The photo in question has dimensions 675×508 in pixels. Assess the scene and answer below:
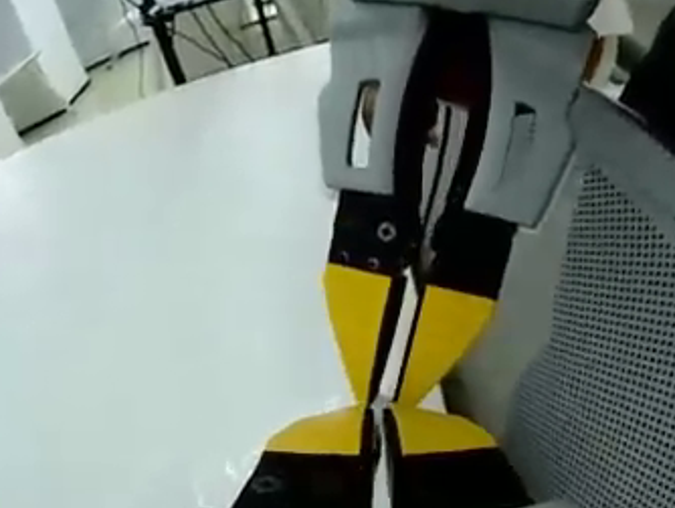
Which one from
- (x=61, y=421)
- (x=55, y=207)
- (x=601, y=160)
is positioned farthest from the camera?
(x=55, y=207)

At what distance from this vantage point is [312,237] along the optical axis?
1.266 ft

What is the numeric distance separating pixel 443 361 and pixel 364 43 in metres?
0.102

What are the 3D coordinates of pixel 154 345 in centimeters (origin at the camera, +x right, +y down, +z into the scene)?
(-15.9, 8.1, 34.4)

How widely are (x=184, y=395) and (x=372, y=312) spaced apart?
9.05 inches

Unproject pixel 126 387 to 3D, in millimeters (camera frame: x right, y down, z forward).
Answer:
(-178, 115, 319)

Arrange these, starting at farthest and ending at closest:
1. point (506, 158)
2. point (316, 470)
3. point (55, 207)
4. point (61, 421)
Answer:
point (55, 207) > point (61, 421) > point (506, 158) > point (316, 470)

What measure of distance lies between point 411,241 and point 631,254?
0.125 meters

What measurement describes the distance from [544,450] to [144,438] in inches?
11.00

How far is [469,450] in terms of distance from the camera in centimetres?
8.0

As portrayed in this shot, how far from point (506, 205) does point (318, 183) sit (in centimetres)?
33.1

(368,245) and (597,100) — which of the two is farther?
(597,100)

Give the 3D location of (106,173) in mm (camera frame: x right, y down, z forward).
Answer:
(-360, -115, 587)

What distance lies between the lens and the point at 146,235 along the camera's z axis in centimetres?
45.0

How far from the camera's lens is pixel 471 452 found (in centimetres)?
7.9

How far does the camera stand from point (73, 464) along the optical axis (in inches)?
10.79

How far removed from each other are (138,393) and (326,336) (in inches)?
6.48

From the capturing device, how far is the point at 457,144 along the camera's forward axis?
0.130 m

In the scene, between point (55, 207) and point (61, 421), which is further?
point (55, 207)

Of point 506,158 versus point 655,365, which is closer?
point 506,158

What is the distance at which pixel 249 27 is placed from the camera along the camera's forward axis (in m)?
2.708

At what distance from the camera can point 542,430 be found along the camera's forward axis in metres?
0.229

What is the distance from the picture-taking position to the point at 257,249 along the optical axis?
393mm
